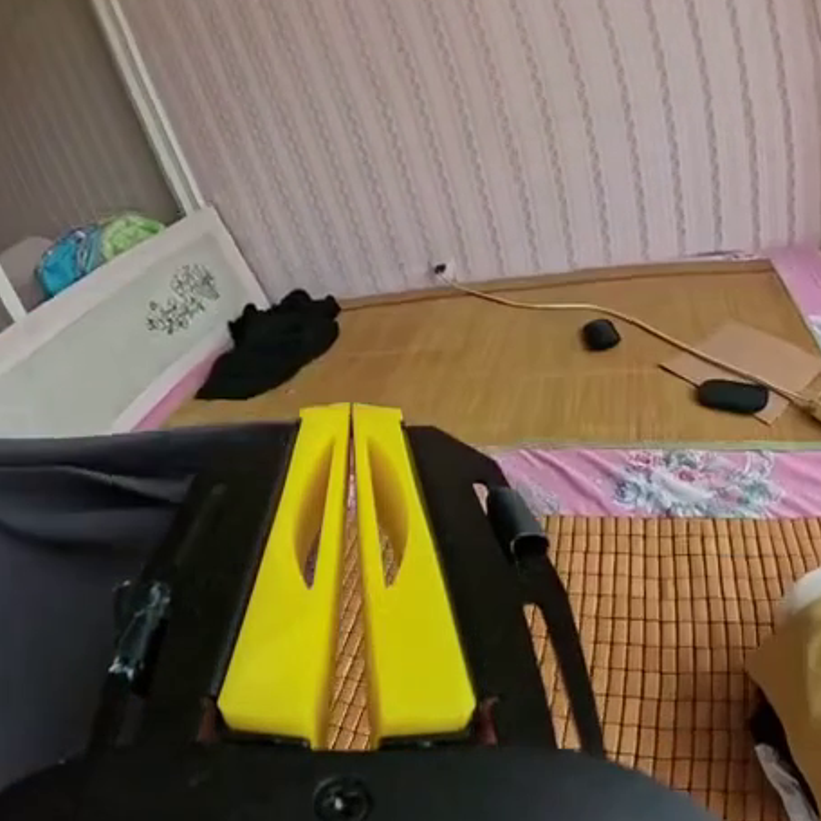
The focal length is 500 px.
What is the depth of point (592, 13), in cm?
100.2
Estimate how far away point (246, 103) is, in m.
1.506
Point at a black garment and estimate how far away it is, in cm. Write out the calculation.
Pixel: (273, 343)
Edges: (197, 398), (326, 296)
Size in the image = sqrt((326 - 197)**2 + (398 - 296)**2) = 164 px
True size ~ 55.9 cm
Depth = focal length * true size / size in the image = 500 * 55.9 / 164 = 170.4 cm
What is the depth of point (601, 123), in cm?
117.8
